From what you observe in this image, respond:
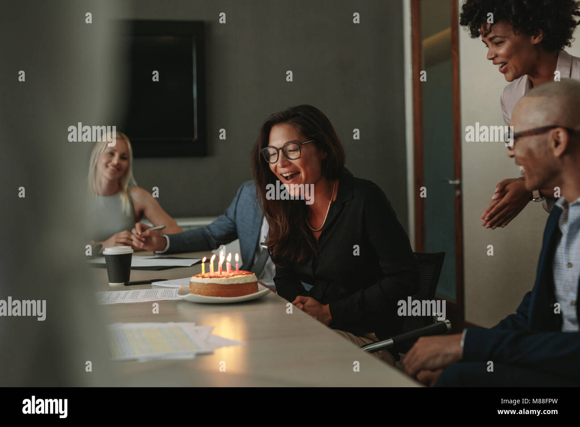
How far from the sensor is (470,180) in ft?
11.0

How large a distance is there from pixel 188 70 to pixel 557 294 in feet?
10.6

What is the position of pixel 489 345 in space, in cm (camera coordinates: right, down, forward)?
(40, 26, 102)

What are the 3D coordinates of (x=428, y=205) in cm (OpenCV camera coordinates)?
(109, -7, 401)

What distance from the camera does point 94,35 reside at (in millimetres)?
233

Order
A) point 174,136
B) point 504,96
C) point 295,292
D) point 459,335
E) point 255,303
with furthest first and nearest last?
point 174,136, point 504,96, point 295,292, point 255,303, point 459,335

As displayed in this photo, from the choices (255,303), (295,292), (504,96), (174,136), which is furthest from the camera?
(174,136)

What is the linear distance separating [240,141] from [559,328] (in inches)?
120

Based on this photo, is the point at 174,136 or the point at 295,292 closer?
the point at 295,292

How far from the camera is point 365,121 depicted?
13.5 feet

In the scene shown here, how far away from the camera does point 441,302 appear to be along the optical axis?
3682 millimetres

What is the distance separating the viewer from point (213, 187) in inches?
153

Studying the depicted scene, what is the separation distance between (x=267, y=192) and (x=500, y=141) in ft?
5.77

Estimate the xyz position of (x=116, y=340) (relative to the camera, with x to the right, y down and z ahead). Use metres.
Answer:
(-0.10, 0.07, 0.28)

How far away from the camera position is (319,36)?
4.00 metres

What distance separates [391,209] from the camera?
1.79 metres

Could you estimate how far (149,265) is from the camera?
83.3 inches

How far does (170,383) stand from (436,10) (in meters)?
3.69

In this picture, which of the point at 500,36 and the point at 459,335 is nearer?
the point at 459,335

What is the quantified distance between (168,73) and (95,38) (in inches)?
148

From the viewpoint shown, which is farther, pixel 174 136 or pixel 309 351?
pixel 174 136

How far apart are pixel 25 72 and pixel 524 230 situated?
10.0 ft

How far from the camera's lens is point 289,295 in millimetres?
1831
